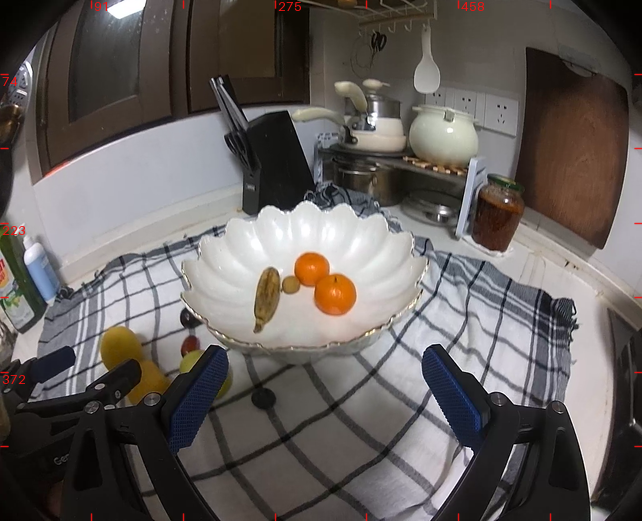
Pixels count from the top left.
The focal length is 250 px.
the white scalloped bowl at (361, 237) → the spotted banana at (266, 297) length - 18.0 centimeters
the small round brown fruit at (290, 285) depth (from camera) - 30.3 centimeters
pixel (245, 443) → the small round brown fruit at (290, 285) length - 19.0 centimeters
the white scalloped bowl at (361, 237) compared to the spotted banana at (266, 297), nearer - the spotted banana
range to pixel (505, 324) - 26.0 centimeters
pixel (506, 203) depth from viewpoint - 35.4 centimeters
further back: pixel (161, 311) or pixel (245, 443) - pixel (161, 311)
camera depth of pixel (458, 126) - 37.4 centimeters
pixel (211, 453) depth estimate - 15.3 centimeters
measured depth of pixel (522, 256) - 41.1 centimeters
